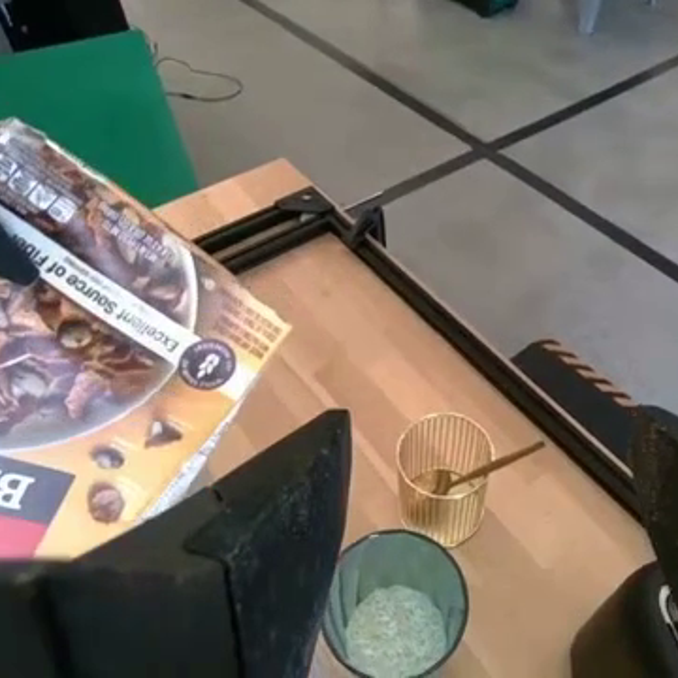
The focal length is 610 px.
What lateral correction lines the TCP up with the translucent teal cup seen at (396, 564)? The side-to-side move that centers the gripper on the translucent teal cup seen at (396, 564) is 1.3 inches to the left.
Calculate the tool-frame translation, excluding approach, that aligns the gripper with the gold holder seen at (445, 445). In gripper coordinates, pointing the fingers straight at the gold holder seen at (445, 445) calls for a shift of 0.1 inches to the right and 8.8 inches down.
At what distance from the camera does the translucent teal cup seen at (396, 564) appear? Relative to the camera, the translucent teal cup seen at (396, 564) sits at a depth of 16.9 inches.
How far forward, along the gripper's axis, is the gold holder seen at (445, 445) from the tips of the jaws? Projected onto the approach axis, the distance from the fingertips to the gold holder seen at (445, 445) comes to 14.8 inches.
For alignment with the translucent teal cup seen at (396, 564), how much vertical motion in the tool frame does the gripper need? For the arm to point straight at the translucent teal cup seen at (396, 564), its up/down shift in the gripper's own frame is 9.6 inches down.
